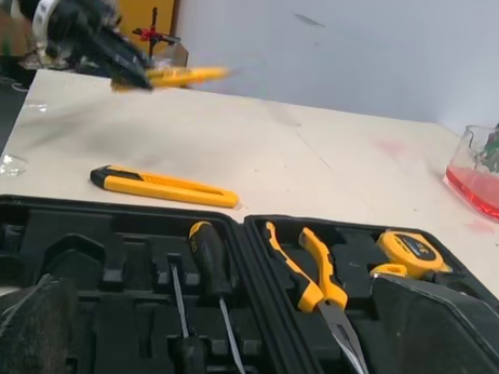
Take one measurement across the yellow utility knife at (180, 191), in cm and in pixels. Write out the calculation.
Actual span ≈ 14.0 cm
Edges: (91, 174), (236, 202)
Span in the image = √((236 - 91)² + (202 - 174)²) = 148 px
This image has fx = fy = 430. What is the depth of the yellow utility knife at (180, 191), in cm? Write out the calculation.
Distance from the camera = focal length × actual span / span in the image = 430 × 14.0 / 148 = 40.7 cm
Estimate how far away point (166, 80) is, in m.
0.40
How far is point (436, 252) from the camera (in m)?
0.35
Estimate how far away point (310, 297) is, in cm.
28.0
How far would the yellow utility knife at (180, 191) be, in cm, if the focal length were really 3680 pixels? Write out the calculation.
Distance from the camera = focal length × actual span / span in the image = 3680 × 14.0 / 148 = 348.1 cm
